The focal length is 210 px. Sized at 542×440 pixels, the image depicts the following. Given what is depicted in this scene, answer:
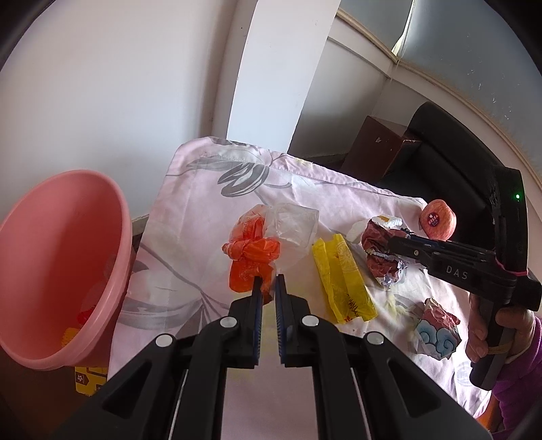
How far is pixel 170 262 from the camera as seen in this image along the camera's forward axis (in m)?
0.169

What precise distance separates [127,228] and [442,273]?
0.828 feet

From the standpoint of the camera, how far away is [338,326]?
6.88 inches

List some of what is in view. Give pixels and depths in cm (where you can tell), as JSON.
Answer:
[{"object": "orange bag", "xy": [251, 260], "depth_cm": 12.1}, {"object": "pink bin", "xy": [51, 270]}]

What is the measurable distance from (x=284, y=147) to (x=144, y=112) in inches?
19.33

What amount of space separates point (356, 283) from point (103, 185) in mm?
280

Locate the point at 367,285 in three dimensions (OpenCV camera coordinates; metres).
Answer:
(0.112, 0.065, 0.214)

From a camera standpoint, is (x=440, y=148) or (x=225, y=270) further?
(x=440, y=148)

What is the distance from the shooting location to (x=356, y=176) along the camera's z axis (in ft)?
2.609

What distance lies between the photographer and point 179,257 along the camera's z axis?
177 mm

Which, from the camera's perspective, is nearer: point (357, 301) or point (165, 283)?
point (165, 283)

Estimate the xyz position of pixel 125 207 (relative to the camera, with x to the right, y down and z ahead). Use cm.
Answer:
(-12.8, -1.9, 15.3)

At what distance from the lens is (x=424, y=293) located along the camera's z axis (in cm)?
22.7

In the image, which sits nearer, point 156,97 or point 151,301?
point 151,301

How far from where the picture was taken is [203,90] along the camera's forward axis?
0.481 metres

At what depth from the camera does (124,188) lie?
21.45 inches

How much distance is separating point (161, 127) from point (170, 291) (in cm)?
53.3

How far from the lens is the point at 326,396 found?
4.2 cm
